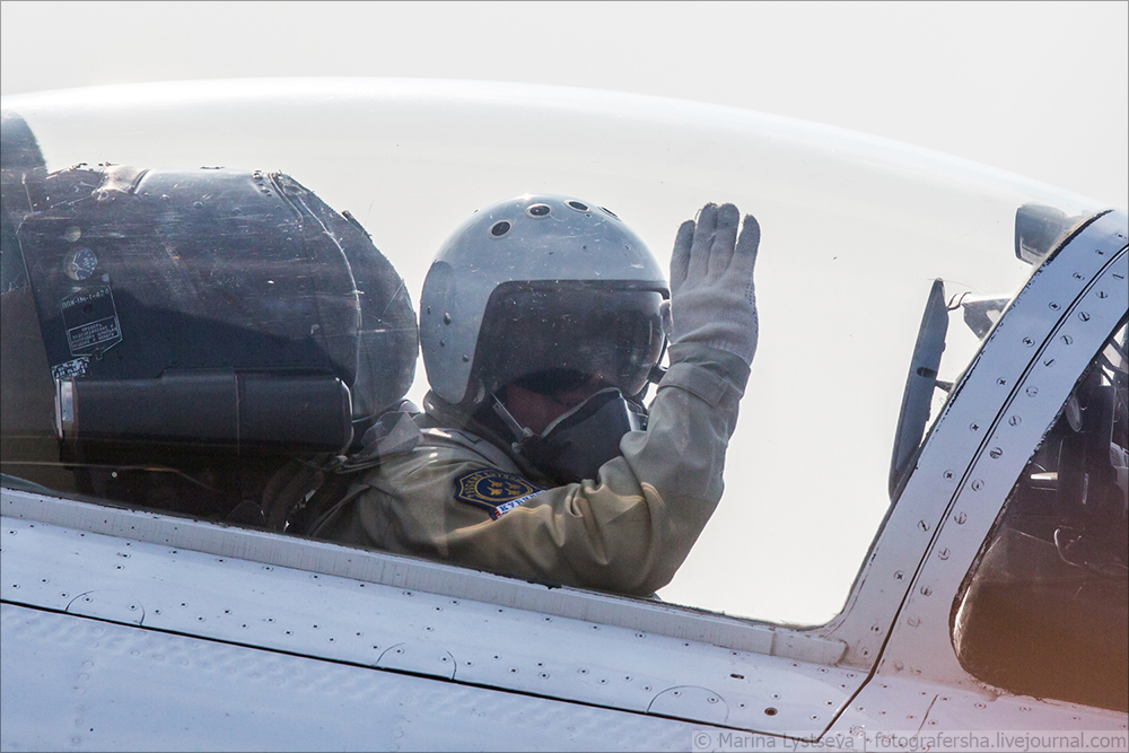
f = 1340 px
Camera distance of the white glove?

approx. 5.2 ft

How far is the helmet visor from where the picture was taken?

approx. 5.5 ft

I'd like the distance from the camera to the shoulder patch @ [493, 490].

approx. 5.2 ft

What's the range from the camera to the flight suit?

approx. 5.0 ft

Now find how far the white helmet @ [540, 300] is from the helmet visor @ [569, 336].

approx. 0.2 ft

